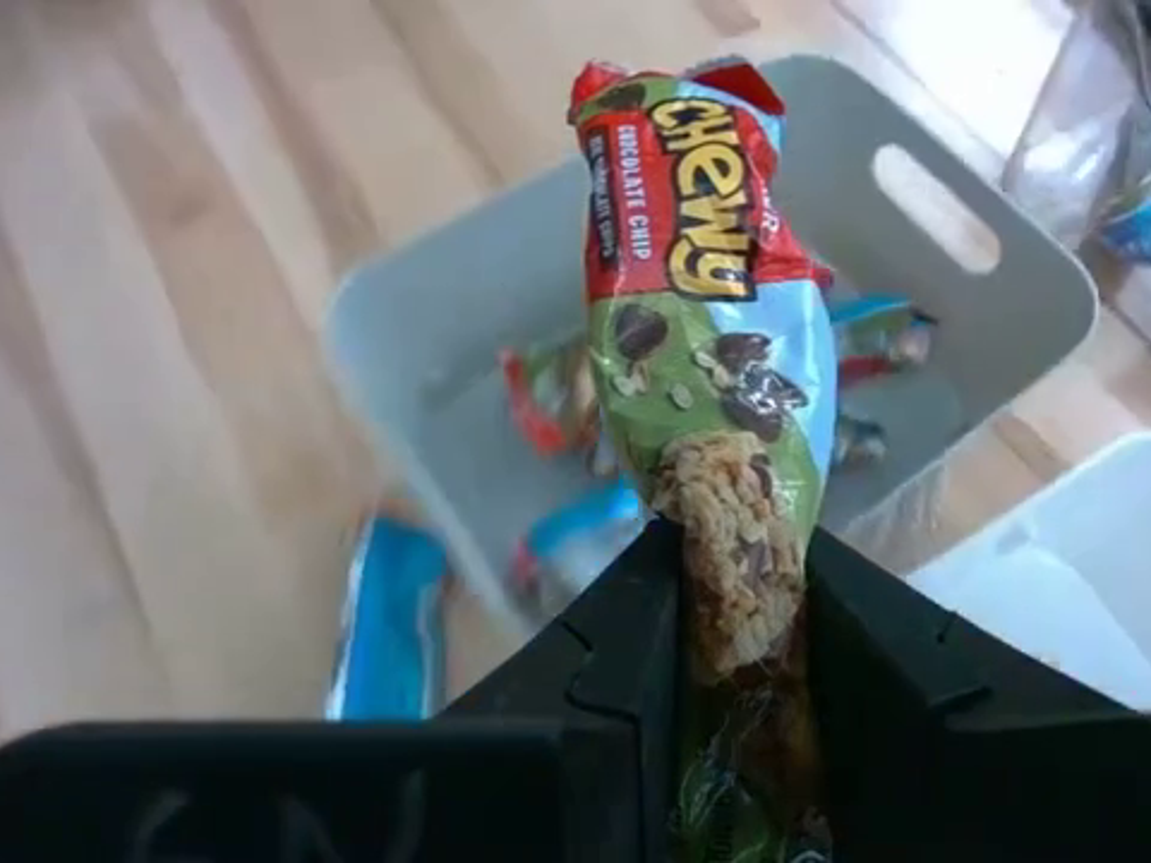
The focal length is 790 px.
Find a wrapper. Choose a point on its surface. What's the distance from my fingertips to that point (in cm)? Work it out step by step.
Where the fingertips would meet: pixel (748, 559), depth ~ 10.9 cm
Wrapper: pixel (710, 344), depth ~ 10.0 cm
Ahead = object depth - fingertip depth = 10.0 - 10.9 = -0.9 cm
Right of the fingertips ~ -0.6 cm
Down from the fingertips ~ -2.9 cm
Total distance = sqrt(ahead**2 + right**2 + down**2) = sqrt((-0.9)**2 + (-0.6)**2 + (-2.9)**2) = 3.1 cm
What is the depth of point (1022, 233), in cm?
24.4
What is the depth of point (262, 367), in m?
0.30
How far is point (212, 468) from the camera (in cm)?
27.7
